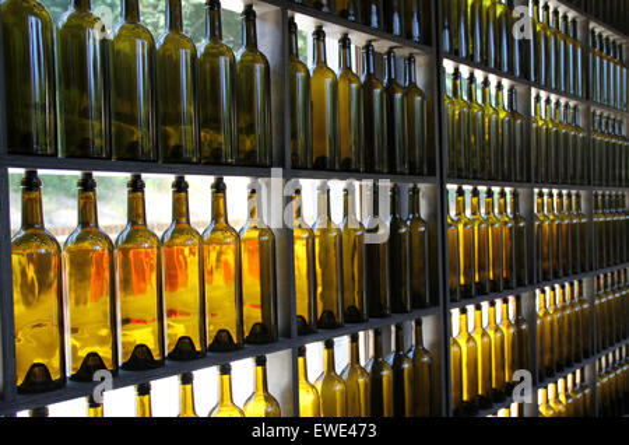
pixel <373, 160> further from lens than the green glass bottle at pixel <253, 97>
Write 1 for yes and 0 for no.
Answer: 1
How far are the green glass bottle at pixel <253, 97> and pixel <141, 104> from each other, in meters?
Answer: ~0.25 m.
Quick one: depth of pixel <141, 104>, in meters?
Answer: ~1.46 m.
What depth does the camera see pixel <108, 382> at, in meters?
Answer: ~1.39 m.
Less than 4 m from the camera: is that where pixel <459, 109> is? Write 1 for yes and 0 for no.
Answer: 1
What distance is there between pixel <459, 109> and pixel <108, 382>, in meters?
Answer: ~1.19 m.
